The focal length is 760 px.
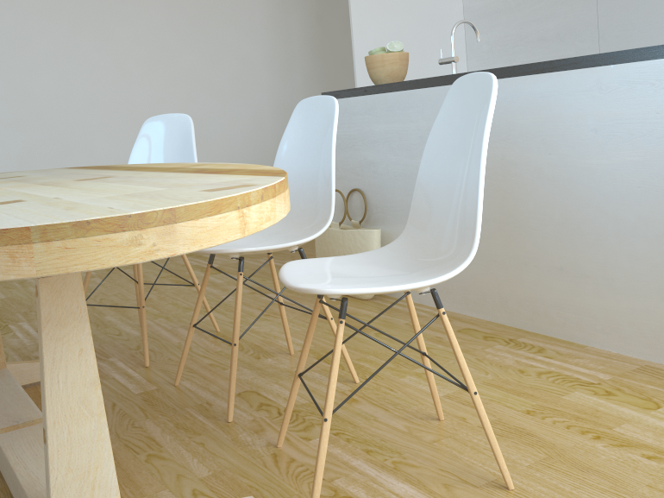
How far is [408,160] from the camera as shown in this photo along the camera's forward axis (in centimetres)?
322

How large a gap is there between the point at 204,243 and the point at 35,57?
4.55 metres

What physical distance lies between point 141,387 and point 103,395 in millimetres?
122

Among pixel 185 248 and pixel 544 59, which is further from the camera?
pixel 544 59

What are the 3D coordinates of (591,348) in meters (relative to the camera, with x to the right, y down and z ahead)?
(0.85, 0.32, 2.58)

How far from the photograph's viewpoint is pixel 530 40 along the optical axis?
191 inches

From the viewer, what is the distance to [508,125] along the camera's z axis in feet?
8.92

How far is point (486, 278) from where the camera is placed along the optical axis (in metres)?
2.95

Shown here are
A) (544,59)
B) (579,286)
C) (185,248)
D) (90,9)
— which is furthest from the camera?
(90,9)

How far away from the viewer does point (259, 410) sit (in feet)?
7.41

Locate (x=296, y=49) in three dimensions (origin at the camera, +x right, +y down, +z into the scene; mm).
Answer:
(-291, -1625, 6117)

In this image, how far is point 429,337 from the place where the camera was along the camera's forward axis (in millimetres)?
2829

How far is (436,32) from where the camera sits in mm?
5169

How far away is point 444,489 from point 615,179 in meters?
1.18

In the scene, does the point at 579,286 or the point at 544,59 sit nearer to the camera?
the point at 579,286

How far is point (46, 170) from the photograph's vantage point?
2677mm

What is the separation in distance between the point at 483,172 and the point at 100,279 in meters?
3.33

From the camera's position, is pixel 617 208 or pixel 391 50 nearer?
pixel 617 208

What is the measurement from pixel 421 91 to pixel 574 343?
114 cm

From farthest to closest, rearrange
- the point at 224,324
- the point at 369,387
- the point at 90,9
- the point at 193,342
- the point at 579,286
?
the point at 90,9 > the point at 224,324 > the point at 193,342 > the point at 579,286 > the point at 369,387

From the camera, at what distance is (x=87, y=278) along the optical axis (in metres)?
2.92

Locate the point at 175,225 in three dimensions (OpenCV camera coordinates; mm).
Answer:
(-211, -31, 1020)

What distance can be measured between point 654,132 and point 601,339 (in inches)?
27.7
